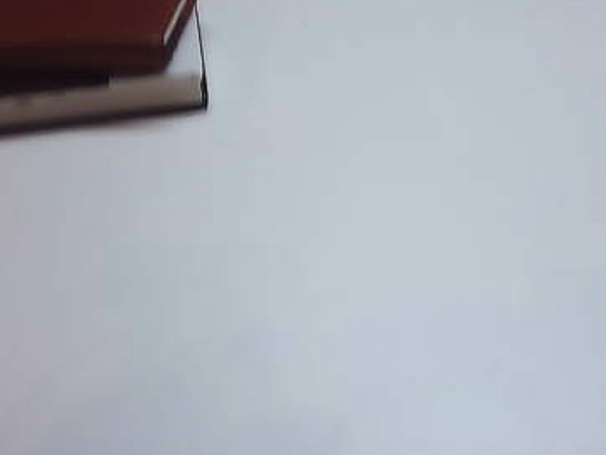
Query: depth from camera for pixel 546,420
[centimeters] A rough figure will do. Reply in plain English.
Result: I'd say 26 centimetres.
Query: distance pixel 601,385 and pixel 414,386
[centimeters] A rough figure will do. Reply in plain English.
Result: It comes to 7 centimetres.
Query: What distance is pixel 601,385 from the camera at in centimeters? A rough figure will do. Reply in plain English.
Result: I'd estimate 27 centimetres.
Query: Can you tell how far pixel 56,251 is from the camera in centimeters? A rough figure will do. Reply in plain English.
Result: The depth is 36 centimetres.
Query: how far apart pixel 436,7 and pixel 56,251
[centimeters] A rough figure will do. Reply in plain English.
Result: Somewhere around 34 centimetres.
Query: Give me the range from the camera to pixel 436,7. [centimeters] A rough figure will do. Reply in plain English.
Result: Roughly 57 centimetres from the viewpoint.
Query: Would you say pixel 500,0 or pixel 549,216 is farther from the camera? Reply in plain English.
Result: pixel 500,0
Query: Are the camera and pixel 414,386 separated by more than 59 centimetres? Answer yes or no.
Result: No
